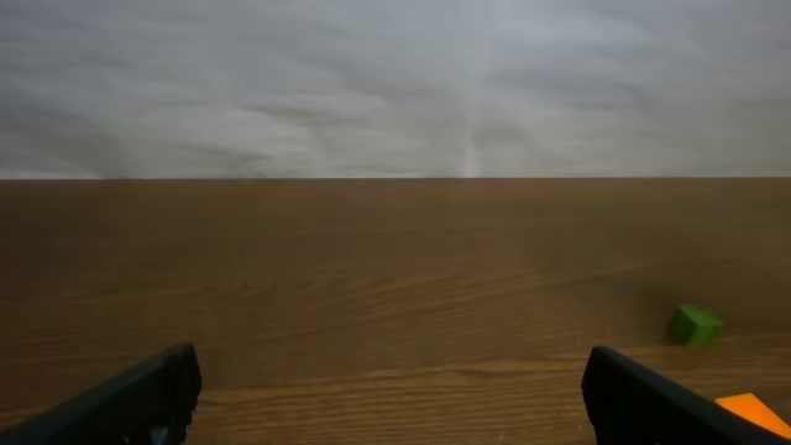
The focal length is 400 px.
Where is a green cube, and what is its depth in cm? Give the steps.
Location: (696, 324)
Opposite edges: (685, 345), (704, 308)
Size in the image = √((704 − 685)² + (345 − 308)²) = 42 px
Real size ≈ 3.9 cm
Depth = focal length × real size / size in the image = 400 × 3.9 / 42 = 37.1 cm
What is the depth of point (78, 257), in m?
0.416
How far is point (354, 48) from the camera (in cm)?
56.0
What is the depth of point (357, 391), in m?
0.297
